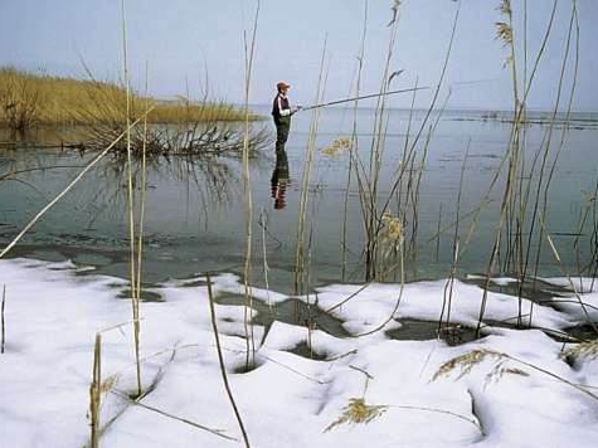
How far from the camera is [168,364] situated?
1640 mm

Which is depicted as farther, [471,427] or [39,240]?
[39,240]

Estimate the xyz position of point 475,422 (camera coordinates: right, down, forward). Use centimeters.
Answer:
(42, 48, 138)

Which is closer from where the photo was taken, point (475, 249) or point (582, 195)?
point (475, 249)

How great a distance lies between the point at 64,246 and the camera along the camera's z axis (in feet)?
9.86

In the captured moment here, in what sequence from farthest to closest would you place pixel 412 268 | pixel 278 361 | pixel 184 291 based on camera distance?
pixel 412 268 → pixel 184 291 → pixel 278 361

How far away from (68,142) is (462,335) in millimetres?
8665

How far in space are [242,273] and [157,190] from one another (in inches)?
108

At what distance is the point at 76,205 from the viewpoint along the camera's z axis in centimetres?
419

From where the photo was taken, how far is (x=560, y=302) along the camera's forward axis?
2.40 metres

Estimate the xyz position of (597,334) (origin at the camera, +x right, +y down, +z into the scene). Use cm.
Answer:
(108, 40, 210)

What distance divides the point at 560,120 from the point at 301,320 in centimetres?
3042

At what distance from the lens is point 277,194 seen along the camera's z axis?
202 inches

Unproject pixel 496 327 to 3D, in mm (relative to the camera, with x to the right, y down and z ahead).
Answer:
(721, 380, 2088)

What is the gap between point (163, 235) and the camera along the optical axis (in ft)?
11.1

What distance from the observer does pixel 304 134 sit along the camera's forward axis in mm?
16571

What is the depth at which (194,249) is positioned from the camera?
3.06 m

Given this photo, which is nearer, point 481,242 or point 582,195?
point 481,242

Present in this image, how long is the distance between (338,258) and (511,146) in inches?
48.4

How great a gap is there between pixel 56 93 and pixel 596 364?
15183 millimetres

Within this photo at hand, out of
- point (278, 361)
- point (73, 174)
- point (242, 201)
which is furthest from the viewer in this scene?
point (73, 174)

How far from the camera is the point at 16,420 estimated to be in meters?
1.24

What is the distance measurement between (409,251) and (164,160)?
5.48 m
